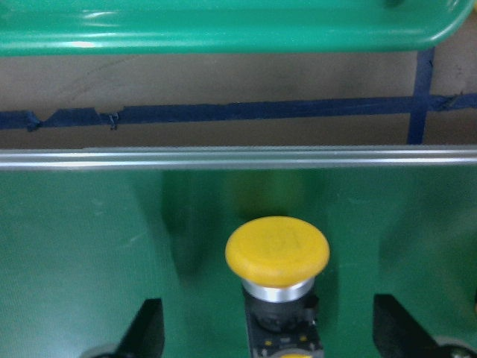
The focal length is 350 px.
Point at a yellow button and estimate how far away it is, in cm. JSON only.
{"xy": [273, 251], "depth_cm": 14.0}
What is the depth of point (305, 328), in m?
0.14
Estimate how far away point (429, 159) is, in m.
0.15
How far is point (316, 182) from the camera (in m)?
0.15
